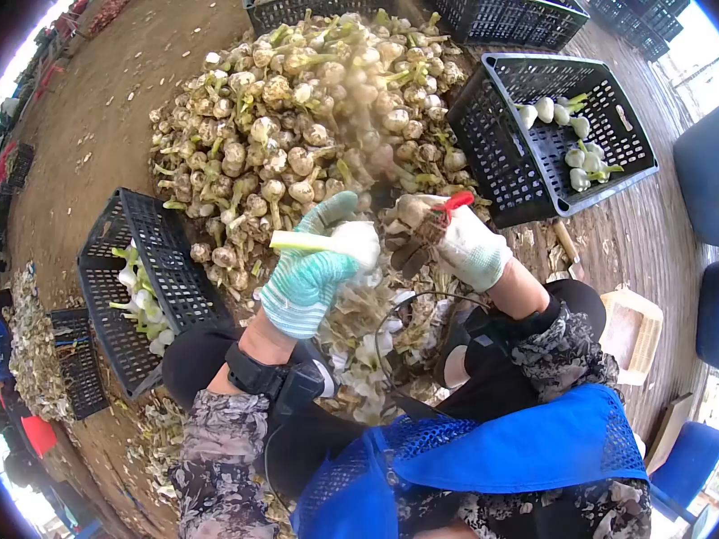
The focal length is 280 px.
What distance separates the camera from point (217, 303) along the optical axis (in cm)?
64.4

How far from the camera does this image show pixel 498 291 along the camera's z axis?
9.68 inches

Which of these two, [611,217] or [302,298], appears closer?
[302,298]

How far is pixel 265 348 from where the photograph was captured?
238 mm

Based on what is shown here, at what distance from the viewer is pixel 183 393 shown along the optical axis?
24.2cm

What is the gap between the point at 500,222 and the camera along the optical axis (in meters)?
0.513

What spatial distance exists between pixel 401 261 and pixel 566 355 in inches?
8.21

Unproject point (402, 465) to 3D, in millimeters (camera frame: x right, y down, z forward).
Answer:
(37, 175, 199)

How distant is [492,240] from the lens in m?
0.230

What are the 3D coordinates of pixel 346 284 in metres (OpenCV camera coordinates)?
(-0.028, 0.035, 0.623)

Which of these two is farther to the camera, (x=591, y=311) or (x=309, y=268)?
(x=591, y=311)

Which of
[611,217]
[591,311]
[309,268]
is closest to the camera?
[309,268]

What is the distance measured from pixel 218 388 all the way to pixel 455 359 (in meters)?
0.479

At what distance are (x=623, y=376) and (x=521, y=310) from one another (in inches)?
29.01

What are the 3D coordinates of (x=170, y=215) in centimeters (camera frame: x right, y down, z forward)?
(-52.8, -15.2, 63.3)

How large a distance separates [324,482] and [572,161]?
779mm

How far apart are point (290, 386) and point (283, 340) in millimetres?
46

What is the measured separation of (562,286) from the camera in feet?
1.043

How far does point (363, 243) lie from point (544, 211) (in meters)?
0.312

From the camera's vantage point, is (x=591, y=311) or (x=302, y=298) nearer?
(x=302, y=298)

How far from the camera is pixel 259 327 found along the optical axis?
0.785 feet

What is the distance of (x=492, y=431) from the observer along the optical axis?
7.26 inches

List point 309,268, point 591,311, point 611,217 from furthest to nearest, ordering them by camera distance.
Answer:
point 611,217, point 591,311, point 309,268
